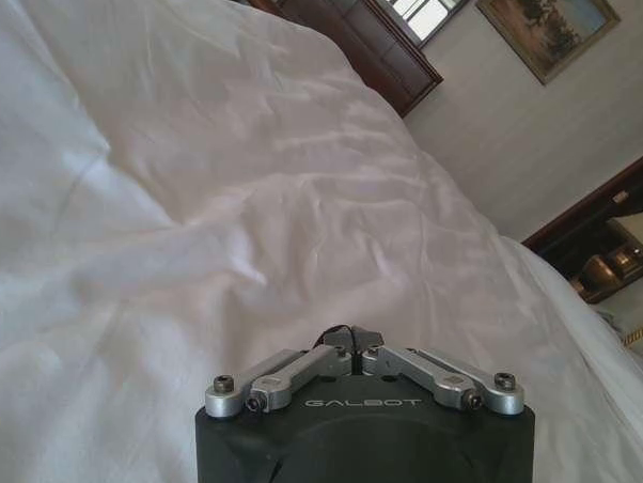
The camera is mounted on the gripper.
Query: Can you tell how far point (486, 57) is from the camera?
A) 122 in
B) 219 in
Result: A) 122 in
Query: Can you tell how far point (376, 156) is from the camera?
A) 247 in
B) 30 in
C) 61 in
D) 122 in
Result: B) 30 in
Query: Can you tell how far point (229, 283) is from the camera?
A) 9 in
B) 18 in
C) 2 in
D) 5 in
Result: A) 9 in
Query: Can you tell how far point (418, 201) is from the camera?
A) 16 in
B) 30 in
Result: B) 30 in
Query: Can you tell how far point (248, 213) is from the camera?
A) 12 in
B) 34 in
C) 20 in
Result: A) 12 in
